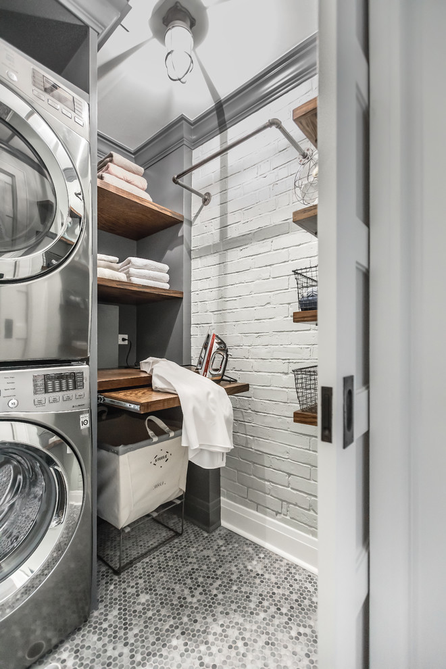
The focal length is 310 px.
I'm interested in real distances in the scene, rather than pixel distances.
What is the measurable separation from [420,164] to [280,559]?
170 centimetres

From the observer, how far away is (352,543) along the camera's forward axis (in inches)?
20.6

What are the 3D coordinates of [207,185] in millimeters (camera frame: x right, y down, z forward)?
(-97, -949, 1981)

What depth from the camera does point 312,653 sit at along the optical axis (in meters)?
1.05

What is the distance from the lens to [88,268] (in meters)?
1.14

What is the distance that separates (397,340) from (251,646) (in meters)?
1.21

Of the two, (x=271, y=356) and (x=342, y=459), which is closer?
(x=342, y=459)

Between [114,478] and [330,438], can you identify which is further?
[114,478]

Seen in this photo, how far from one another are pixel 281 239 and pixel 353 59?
112cm

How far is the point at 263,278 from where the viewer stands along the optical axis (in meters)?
1.70

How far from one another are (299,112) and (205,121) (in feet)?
3.62

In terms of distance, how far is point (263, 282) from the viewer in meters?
1.70

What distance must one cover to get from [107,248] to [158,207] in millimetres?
572

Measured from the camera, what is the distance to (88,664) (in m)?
1.01

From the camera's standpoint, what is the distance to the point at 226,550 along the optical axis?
1573 millimetres

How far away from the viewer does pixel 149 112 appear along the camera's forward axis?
1.91 m

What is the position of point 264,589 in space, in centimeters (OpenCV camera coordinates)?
(18, 108, 132)

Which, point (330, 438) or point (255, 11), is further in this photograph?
point (255, 11)

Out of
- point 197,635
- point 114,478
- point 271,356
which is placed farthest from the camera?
point 271,356

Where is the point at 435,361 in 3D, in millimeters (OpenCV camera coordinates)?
(377, 47, 553)

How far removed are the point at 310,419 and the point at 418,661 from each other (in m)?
0.63

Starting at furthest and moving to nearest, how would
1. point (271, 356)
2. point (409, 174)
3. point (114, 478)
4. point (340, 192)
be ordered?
1. point (271, 356)
2. point (114, 478)
3. point (409, 174)
4. point (340, 192)

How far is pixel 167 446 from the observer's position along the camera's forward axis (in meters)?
1.54
